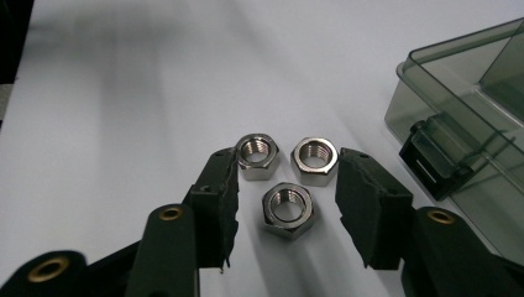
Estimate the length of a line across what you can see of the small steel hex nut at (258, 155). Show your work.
Physical size ≈ 2.3 cm
Edge pixels: (256, 133), (261, 180)
Size in pixels = sqrt((261 - 256)^2 + (180 - 133)^2) = 47 px
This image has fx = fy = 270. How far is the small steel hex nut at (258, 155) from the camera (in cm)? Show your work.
Distance from the camera = focal length * physical size / size in pixels = 270 * 2.3 / 47 = 13.2 cm
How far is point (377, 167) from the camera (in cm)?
8.1
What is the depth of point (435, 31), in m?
0.187
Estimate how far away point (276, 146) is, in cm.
12.8
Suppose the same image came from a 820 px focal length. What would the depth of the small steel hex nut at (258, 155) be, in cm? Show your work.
Distance from the camera = focal length * physical size / size in pixels = 820 * 2.3 / 47 = 40.1 cm
